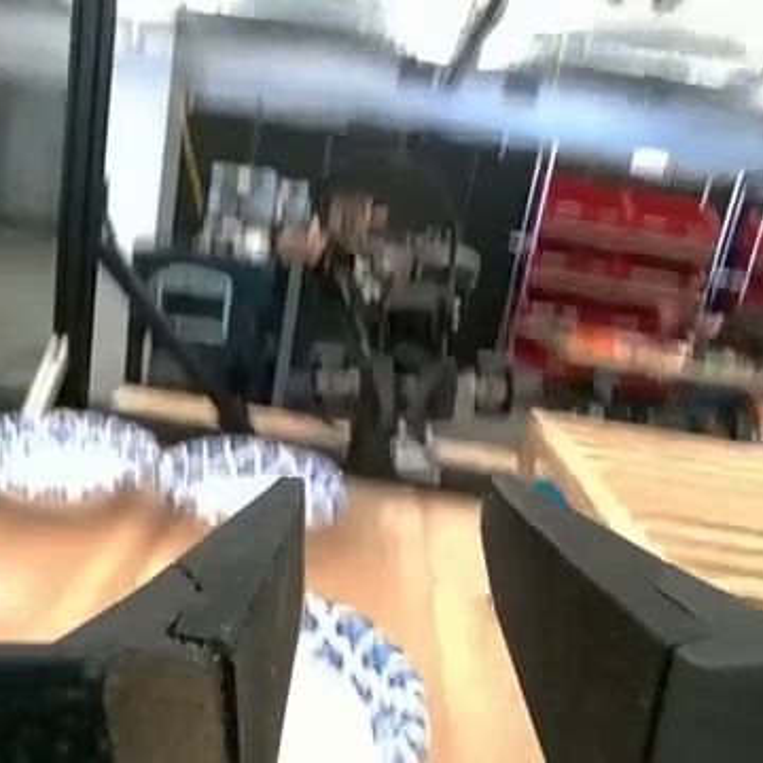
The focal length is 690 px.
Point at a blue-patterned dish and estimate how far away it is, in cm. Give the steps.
Location: (221, 469)
Opposite edges: (159, 478), (344, 482)
Apparent span = √((344 - 159)² + (482 - 478)²) = 185 px
Physical span ≈ 17.9 cm
Depth = focal length × physical span / apparent span = 690 × 17.9 / 185 = 66.8 cm
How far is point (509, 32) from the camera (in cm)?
423.7
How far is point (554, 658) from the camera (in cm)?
8.0
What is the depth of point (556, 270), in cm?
445.7
